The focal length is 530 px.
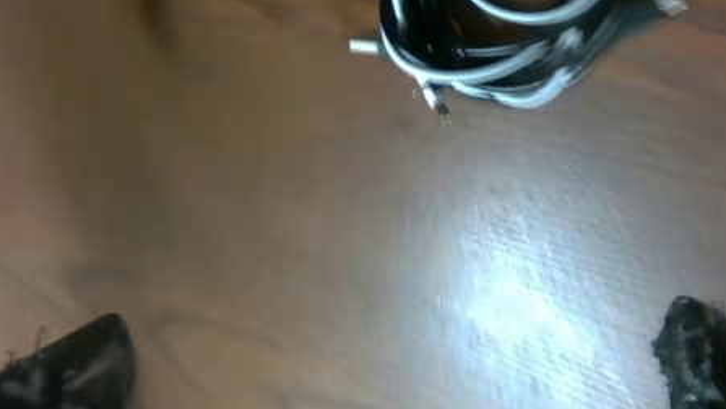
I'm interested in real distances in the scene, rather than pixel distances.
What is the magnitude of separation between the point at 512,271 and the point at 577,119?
70 millimetres

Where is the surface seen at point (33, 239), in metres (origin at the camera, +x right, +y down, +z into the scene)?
(-0.262, 0.027, 0.429)

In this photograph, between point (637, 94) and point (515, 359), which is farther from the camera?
point (515, 359)

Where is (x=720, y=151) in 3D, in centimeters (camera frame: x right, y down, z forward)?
(12.0, -1.8, 17.0)

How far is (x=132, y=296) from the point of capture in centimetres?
37.6

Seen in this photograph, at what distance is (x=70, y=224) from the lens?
1.294 feet

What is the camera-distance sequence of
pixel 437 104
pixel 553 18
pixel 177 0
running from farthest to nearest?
pixel 177 0 > pixel 437 104 > pixel 553 18

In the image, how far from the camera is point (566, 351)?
0.220 metres

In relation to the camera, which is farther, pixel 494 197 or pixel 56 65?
pixel 56 65

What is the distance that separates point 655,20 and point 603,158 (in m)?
0.051

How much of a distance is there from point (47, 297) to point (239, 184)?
25.7 cm

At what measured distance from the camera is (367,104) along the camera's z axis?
0.772 feet

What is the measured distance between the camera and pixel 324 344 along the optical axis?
0.292 metres

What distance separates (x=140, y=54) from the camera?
11.98 inches

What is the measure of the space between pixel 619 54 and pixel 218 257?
239 mm

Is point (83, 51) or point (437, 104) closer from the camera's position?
point (437, 104)

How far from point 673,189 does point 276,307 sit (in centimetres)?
20.9

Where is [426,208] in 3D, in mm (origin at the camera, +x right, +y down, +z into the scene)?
(28, 2, 235)

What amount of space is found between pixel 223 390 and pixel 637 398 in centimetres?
24.8

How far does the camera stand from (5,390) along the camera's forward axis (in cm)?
7.3

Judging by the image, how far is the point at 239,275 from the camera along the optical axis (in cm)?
31.2

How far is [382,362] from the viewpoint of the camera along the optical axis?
0.899 ft

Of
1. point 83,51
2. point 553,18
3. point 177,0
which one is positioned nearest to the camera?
point 553,18
